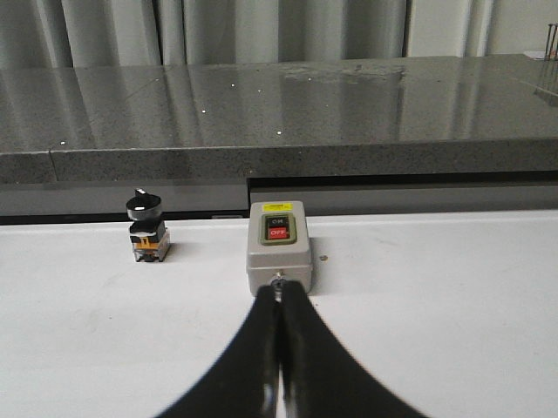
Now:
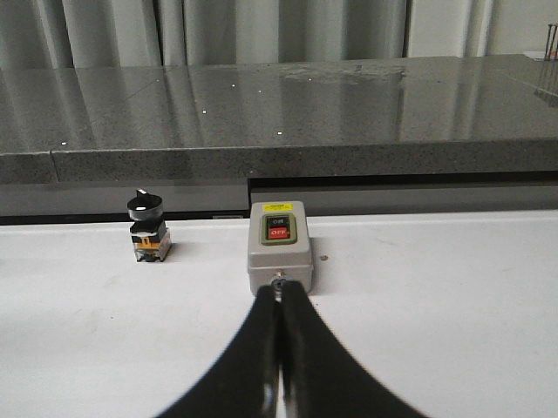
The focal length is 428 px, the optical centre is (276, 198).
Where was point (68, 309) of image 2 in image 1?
[67, 309]
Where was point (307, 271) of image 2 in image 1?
[307, 271]
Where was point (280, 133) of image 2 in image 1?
[279, 133]
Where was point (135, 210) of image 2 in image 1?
[134, 210]
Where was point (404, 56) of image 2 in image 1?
[404, 55]
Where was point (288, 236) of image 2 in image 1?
[287, 236]
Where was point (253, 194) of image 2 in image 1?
[252, 194]
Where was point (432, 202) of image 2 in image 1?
[432, 202]
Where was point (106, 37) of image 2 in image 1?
[106, 37]
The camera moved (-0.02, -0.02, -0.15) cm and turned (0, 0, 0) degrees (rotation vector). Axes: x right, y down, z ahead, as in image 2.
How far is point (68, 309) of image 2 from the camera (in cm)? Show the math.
Same point in image 1: (67, 309)
Lens distortion: small
Without the rotation = (67, 309) rotated by (0, 0, 0) degrees = (67, 309)
Shift in x = 67 - 68 = -1 px, too small to triangulate
Depth: about 39.3 cm
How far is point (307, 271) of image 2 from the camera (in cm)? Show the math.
Same point in image 1: (307, 271)
Lens distortion: small
Without the rotation = (307, 271) rotated by (0, 0, 0) degrees = (307, 271)
Shift in x = 307 - 307 = 0 px, too small to triangulate
Depth: about 38.5 cm
